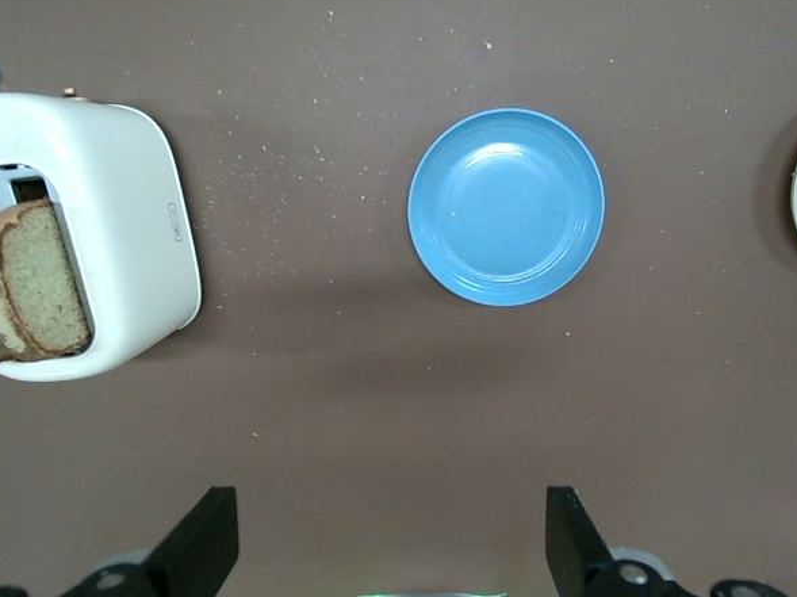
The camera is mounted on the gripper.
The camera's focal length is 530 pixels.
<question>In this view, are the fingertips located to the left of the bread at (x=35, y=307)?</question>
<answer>No</answer>
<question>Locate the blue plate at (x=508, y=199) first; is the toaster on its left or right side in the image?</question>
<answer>Left</answer>
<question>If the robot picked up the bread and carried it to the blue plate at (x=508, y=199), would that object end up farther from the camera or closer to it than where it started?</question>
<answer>Farther</answer>
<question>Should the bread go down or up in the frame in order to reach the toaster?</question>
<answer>Up</answer>
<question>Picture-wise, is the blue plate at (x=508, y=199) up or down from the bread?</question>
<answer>Up</answer>
